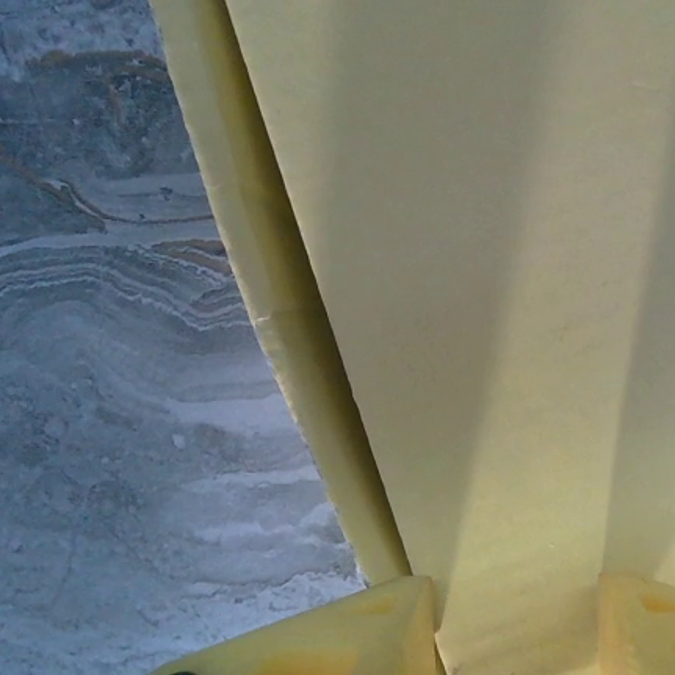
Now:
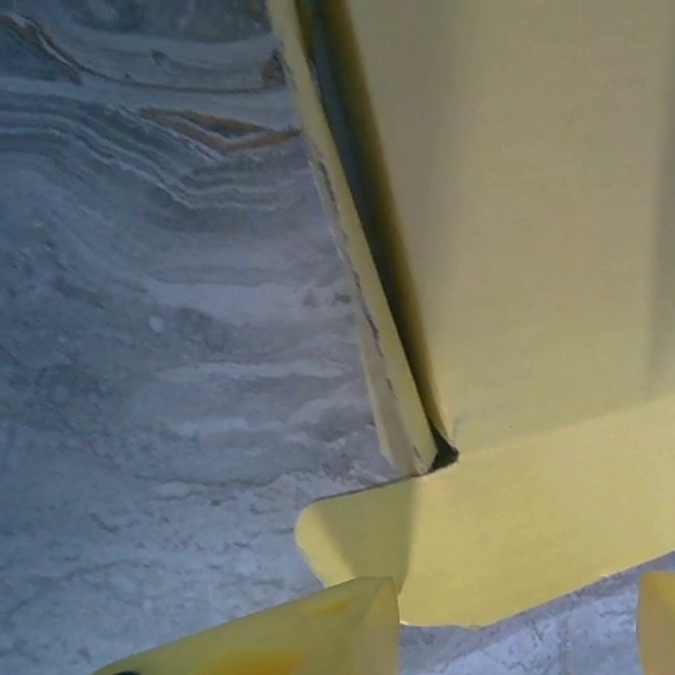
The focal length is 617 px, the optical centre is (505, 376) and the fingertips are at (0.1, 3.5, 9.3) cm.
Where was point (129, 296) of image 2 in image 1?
[155, 418]
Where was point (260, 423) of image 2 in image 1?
[274, 527]
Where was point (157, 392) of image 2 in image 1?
[183, 502]
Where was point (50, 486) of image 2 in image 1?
[105, 586]
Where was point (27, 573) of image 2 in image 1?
[92, 659]
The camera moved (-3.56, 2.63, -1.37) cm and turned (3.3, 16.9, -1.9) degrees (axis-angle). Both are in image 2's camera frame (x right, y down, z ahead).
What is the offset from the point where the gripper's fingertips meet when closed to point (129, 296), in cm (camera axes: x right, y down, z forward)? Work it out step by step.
Same point in image 1: (155, 418)
Lens distortion: small
With the camera's turn undone = (155, 418) rotated by (-3.3, -16.9, 1.9) degrees = (-150, 452)
Parallax in x = -150 - 129 = -279 px
Pixels from centre = -150 - 505 = -655 px
Depth = (focal length * move right - pixels from centre * move ahead) / parallax = (617 * (-3.56) - (-655) * (-1.37)) / (-279) = (-2196.52 - 897.35) / (-279) = -3093.87 / (-279) = 11.1 cm
Right of the camera = (x - centre x) * depth / focal length = (129 - 505) * 11.1 / 617 = -6.8 cm
Down from the camera = (y - centre y) * depth / focal length = (296 - 376) * 11.1 / 617 = -1.4 cm
Offset = (right, down, depth) - fingertips = (-6.8, -1.4, 11.1) - (0.1, 3.5, 9.3) = (-6.9, -4.9, 1.8) cm
Between the fingers? no
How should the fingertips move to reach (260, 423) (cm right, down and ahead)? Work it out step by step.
Same point in image 1: (274, 527)
Lens distortion: small
With the camera's turn undone = (274, 527) rotated by (-3.3, -16.9, 1.9) degrees = (19, 584)
Parallax in x = 19 - 260 = -241 px
Pixels from centre = 19 - 505 = -486 px
Depth = (focal length * move right - pixels from centre * move ahead) / parallax = (617 * (-3.56) - (-486) * (-1.37)) / (-241) = (-2196.52 - 665.82) / (-241) = -2862.34 / (-241) = 11.9 cm
Right of the camera = (x - centre x) * depth / focal length = (260 - 505) * 11.9 / 617 = -4.7 cm
Down from the camera = (y - centre y) * depth / focal length = (423 - 376) * 11.9 / 617 = 0.9 cm
Offset = (right, down, depth) - fingertips = (-4.7, 0.9, 11.9) - (0.1, 3.5, 9.3) = (-4.8, -2.6, 2.6) cm
Between the fingers? no
